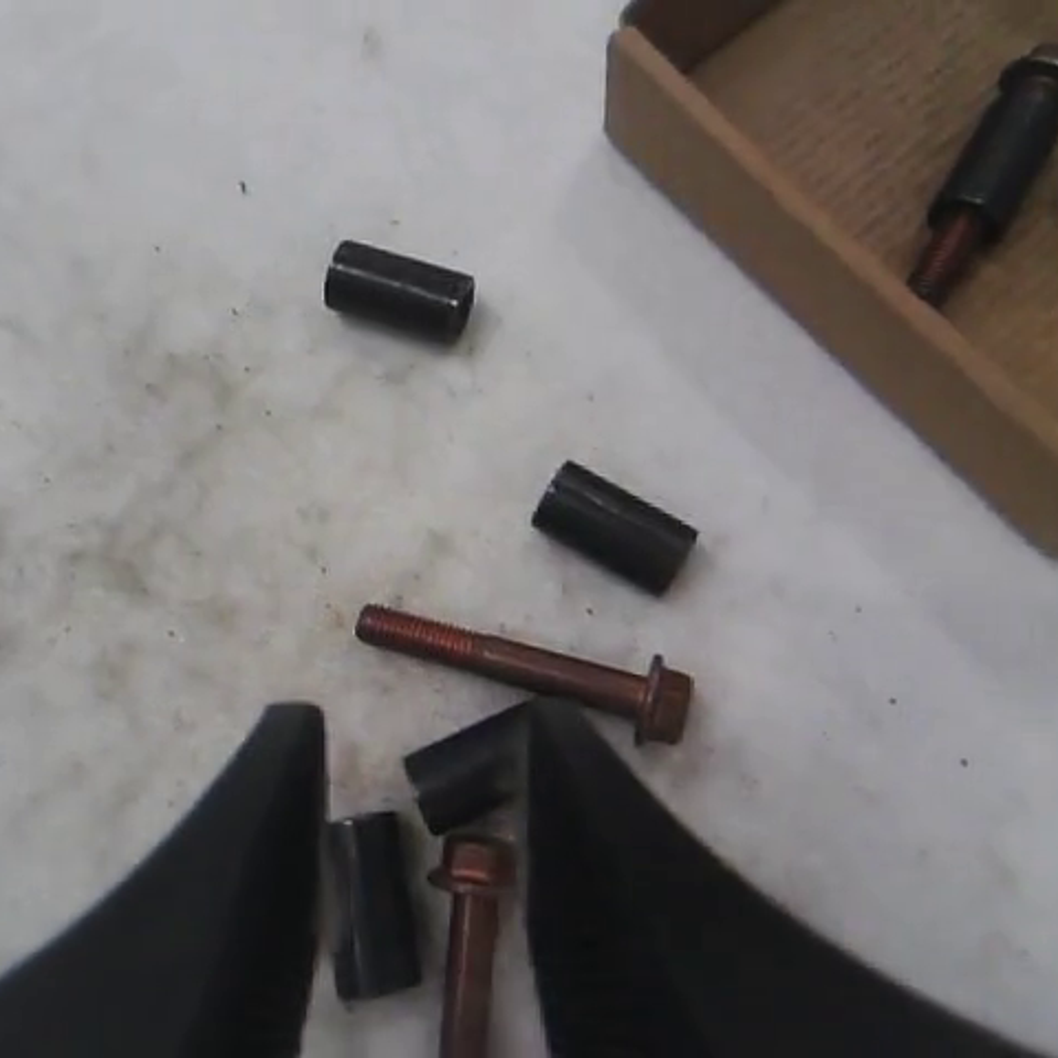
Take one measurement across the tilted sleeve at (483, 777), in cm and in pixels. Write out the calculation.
Actual size ≈ 1.7 cm
Edges: (461, 729), (497, 807)
Size in pixels = sqrt((497 - 461)^2 + (807 - 729)^2) = 86 px
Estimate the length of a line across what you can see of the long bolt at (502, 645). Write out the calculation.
Actual size ≈ 6.6 cm
Edges: (402, 610), (687, 711)
Size in pixels = sqrt((687 - 402)^2 + (711 - 610)^2) = 302 px
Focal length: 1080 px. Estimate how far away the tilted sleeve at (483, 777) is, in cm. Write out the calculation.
Depth = focal length * actual size / size in pixels = 1080 * 1.7 / 86 = 21.3 cm
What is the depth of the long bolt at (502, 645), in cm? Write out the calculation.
Depth = focal length * actual size / size in pixels = 1080 * 6.6 / 302 = 23.6 cm
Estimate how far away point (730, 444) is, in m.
0.254
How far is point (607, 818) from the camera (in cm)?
9.0
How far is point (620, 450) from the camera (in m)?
0.256
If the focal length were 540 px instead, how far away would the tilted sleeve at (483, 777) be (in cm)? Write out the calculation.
Depth = focal length * actual size / size in pixels = 540 * 1.7 / 86 = 10.7 cm
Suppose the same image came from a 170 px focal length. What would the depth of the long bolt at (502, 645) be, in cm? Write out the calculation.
Depth = focal length * actual size / size in pixels = 170 * 6.6 / 302 = 3.7 cm
